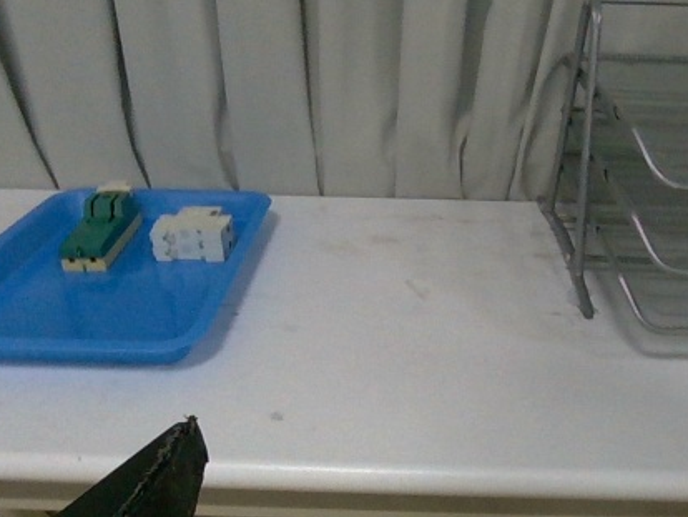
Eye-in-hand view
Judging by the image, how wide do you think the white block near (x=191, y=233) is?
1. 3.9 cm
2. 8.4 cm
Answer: 2. 8.4 cm
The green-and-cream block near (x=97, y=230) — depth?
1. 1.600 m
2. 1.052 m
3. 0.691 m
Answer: 3. 0.691 m
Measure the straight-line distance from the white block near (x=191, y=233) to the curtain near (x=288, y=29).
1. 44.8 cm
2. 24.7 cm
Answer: 2. 24.7 cm
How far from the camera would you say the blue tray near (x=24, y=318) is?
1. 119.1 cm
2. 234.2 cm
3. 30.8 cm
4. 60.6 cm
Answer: 4. 60.6 cm
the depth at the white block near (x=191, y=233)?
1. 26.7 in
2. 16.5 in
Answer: 1. 26.7 in
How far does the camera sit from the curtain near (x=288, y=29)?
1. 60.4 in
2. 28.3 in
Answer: 2. 28.3 in
